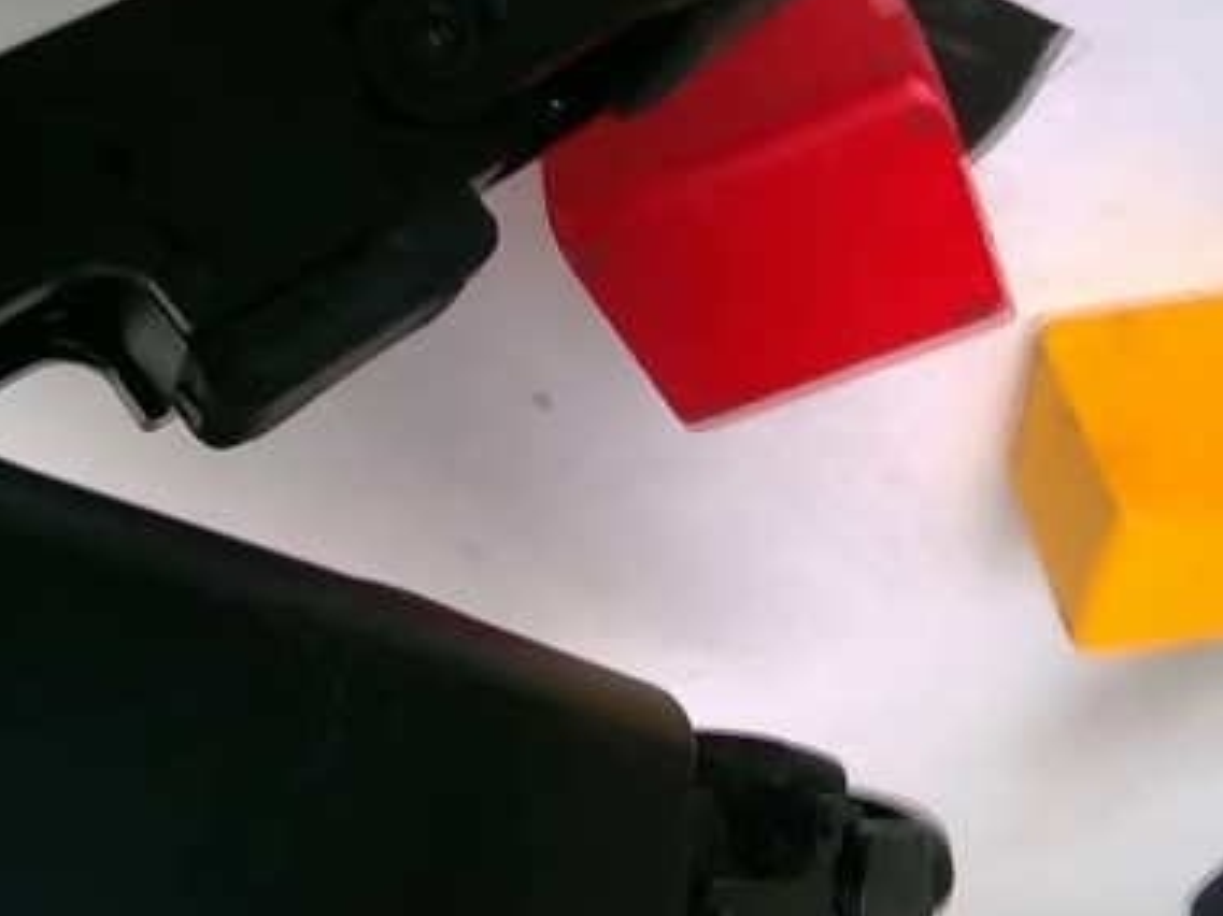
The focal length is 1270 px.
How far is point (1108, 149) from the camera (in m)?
0.213
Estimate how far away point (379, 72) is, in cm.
8.6
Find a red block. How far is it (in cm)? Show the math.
Location: (772, 211)
Edges: (592, 298), (953, 117)
Size in pixels = sqrt((953 - 592)^2 + (298 - 117)^2) = 404 px
Physical size ≈ 4.8 cm
Distance = focal length * physical size / size in pixels = 1270 * 4.8 / 404 = 15.1 cm
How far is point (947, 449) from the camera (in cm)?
27.6
